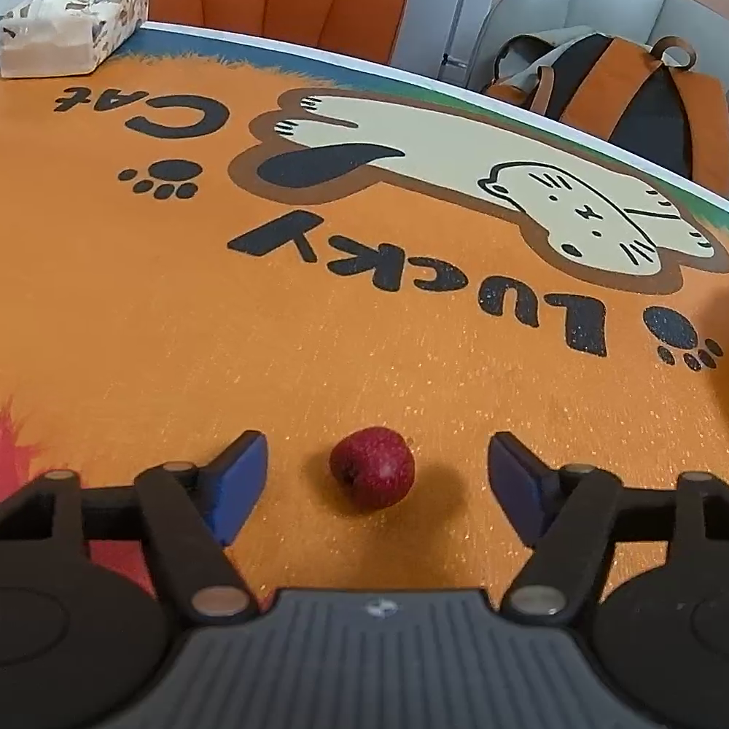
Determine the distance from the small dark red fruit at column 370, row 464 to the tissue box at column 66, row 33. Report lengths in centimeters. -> 37.2 centimetres
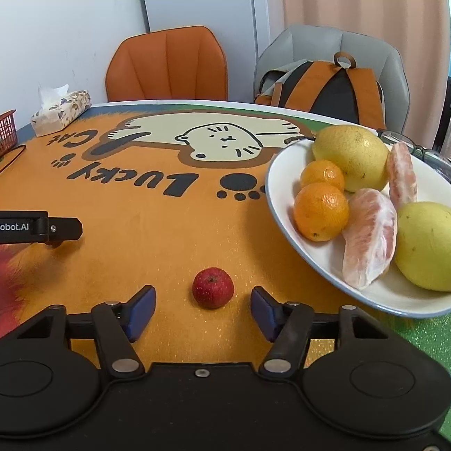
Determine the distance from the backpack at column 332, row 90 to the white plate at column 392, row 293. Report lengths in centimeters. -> 57.5 centimetres
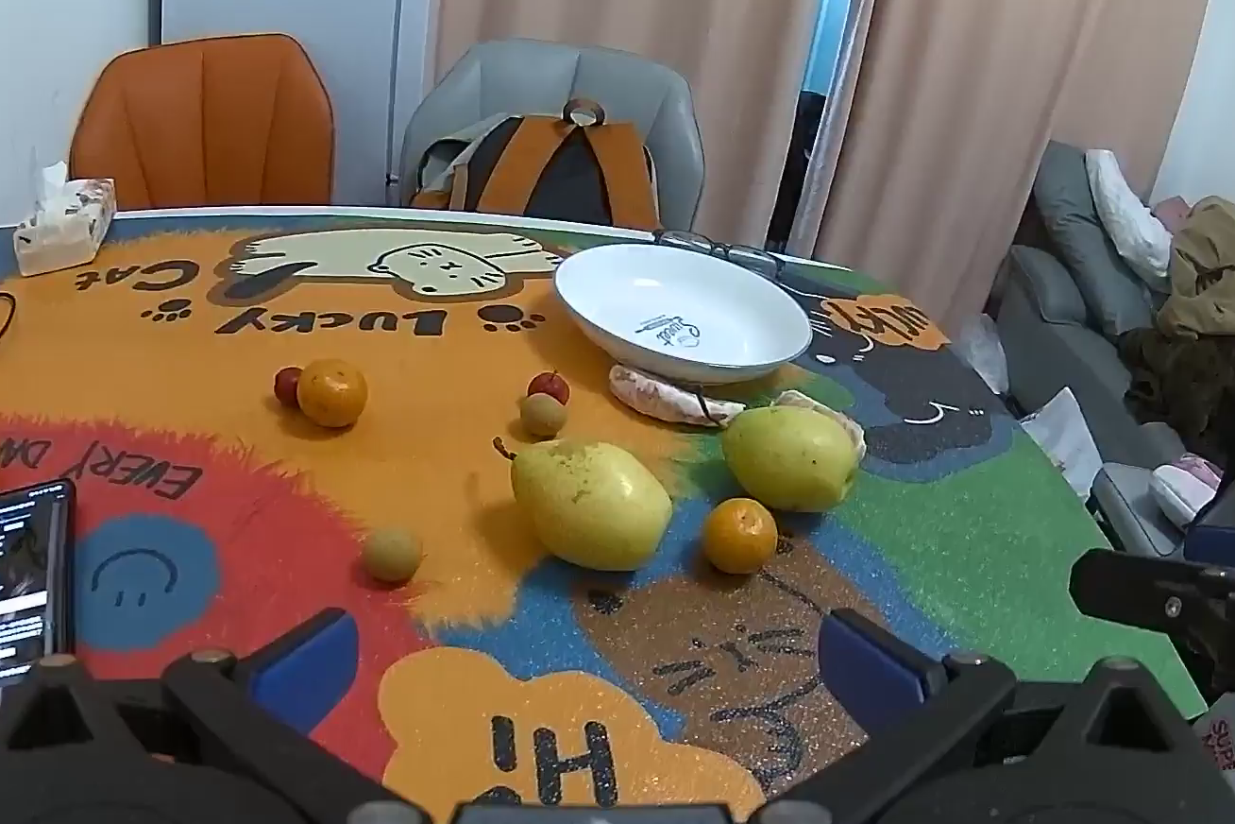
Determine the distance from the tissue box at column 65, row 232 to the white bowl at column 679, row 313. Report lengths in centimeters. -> 59.4 centimetres
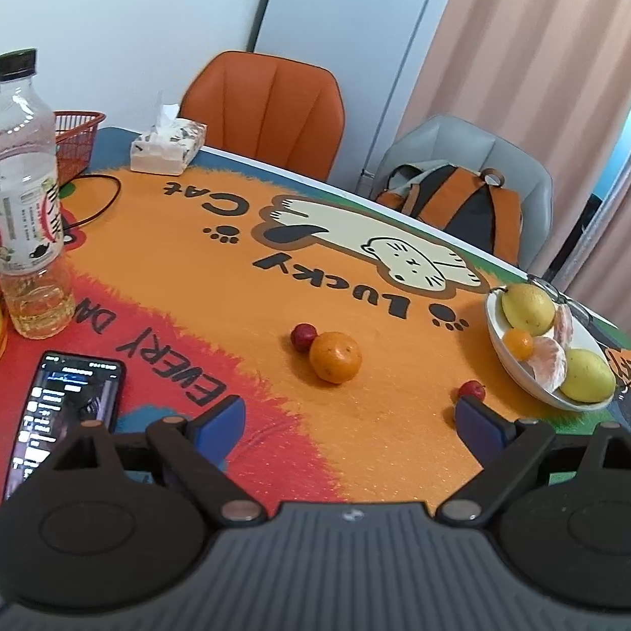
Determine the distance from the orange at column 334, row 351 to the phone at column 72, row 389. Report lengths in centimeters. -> 20.4 centimetres
